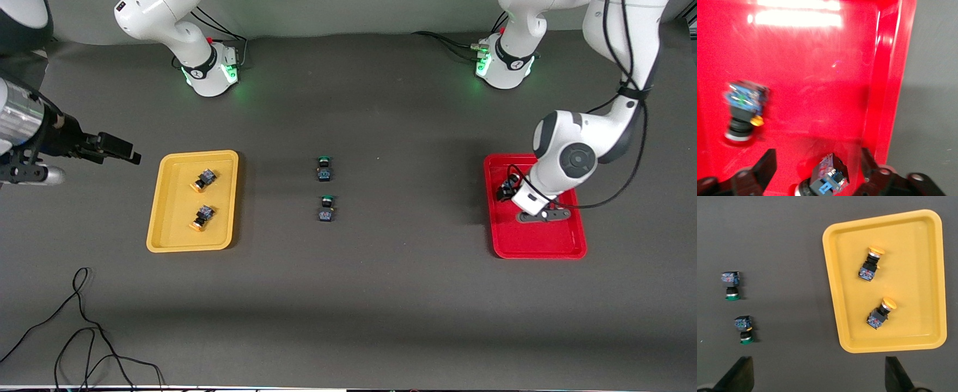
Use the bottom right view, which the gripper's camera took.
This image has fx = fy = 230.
### Quick check: width of the yellow tray seen at (915, 255)? Roughly is fine.
27cm

